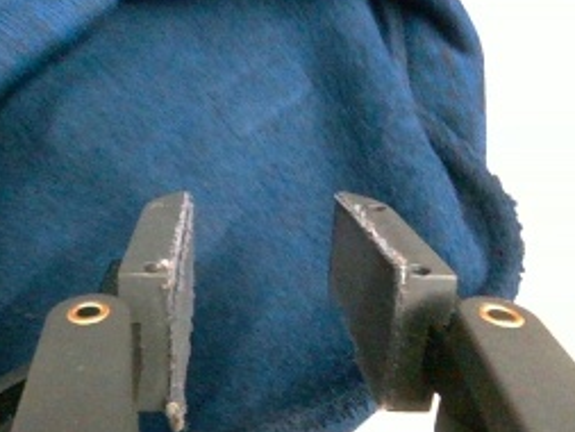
more distant of point (301, 101) / point (278, 335): point (301, 101)
more distant of point (517, 155) / point (242, 73): point (517, 155)
viewer distance to point (298, 114): 154 millimetres
point (151, 30) distance from viewpoint: 150 millimetres
camera range to point (482, 185): 157 millimetres
true distance point (517, 155) to point (482, 185): 43 millimetres
